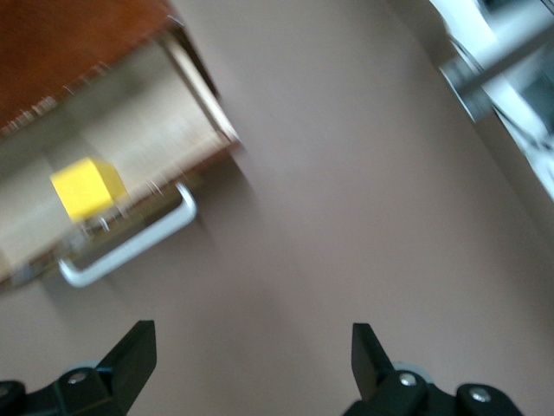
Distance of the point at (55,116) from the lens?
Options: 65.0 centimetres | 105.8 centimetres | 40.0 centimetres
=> 40.0 centimetres
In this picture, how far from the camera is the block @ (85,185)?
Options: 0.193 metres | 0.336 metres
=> 0.336 metres
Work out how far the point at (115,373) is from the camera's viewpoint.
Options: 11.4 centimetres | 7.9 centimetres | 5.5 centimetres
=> 11.4 centimetres
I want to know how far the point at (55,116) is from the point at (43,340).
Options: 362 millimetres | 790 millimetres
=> 362 millimetres
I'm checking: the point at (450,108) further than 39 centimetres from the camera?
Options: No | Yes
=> Yes
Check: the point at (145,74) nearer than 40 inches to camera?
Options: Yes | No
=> Yes
